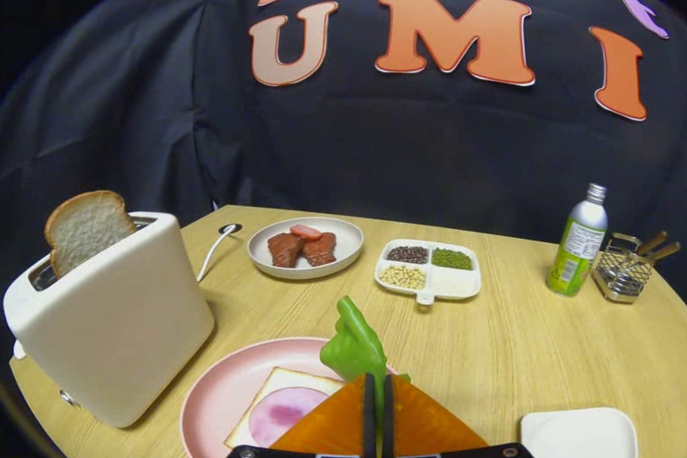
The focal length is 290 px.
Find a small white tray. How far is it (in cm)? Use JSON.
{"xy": [449, 282], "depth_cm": 44.0}
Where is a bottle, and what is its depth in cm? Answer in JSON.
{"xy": [588, 223], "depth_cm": 35.3}
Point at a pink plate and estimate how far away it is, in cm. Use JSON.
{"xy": [220, 396], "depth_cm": 21.6}
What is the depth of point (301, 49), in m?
0.577
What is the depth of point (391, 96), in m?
0.607
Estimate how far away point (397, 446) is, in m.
0.078
